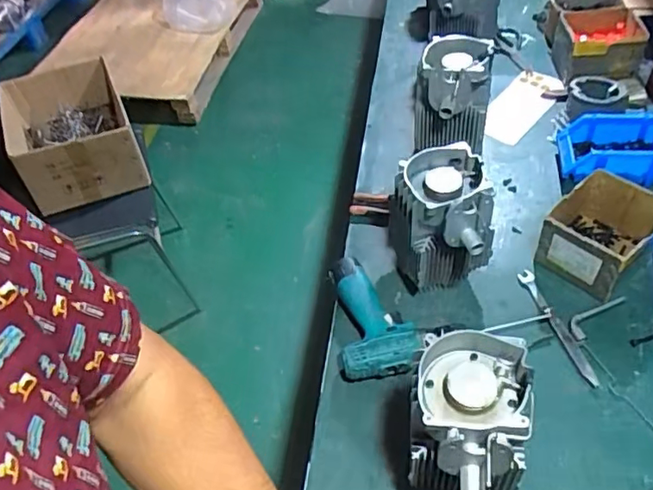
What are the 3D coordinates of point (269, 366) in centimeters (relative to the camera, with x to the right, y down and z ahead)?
(-16.2, 34.6, 160.8)

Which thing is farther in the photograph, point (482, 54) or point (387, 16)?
point (387, 16)

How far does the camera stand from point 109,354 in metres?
0.350

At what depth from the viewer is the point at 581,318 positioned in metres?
0.842

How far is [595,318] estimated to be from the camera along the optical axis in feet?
2.762

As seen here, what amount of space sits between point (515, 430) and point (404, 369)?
0.900 feet

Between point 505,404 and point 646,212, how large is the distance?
505mm

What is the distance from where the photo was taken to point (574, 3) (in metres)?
1.393

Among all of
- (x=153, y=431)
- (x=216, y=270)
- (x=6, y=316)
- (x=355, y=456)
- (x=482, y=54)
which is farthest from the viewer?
(x=216, y=270)

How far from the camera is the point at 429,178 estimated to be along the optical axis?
2.724ft

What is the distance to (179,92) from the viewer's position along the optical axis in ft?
7.644

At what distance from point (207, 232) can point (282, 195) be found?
1.018ft

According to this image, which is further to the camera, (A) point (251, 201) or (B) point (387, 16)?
(A) point (251, 201)

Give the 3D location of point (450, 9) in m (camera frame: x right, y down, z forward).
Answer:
(0.271, -0.514, 1.229)

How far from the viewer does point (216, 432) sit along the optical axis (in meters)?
0.408

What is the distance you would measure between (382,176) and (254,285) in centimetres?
88.4

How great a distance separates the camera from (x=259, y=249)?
1980 millimetres

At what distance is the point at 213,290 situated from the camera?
187.9 cm

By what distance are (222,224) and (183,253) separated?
0.179 metres

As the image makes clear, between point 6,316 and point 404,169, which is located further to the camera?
point 404,169

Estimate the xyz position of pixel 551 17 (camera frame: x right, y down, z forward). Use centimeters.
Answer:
(56.2, -56.7, 140.6)

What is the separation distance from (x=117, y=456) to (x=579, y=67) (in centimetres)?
122.1

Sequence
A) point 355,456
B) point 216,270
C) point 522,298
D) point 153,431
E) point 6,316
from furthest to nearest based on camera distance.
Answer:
point 216,270
point 522,298
point 355,456
point 153,431
point 6,316
